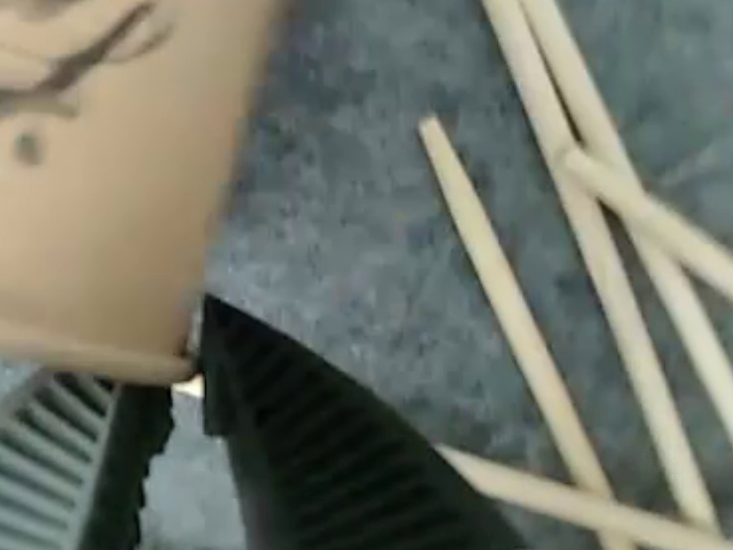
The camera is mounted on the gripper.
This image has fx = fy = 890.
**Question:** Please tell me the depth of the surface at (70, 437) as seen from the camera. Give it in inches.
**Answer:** Around 3.9 inches.

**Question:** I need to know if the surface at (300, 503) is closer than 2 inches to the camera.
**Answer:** No.

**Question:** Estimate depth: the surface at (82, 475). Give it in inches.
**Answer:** The surface at (82, 475) sits about 3.7 inches away.

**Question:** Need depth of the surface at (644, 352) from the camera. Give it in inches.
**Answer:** Close to 6.5 inches.

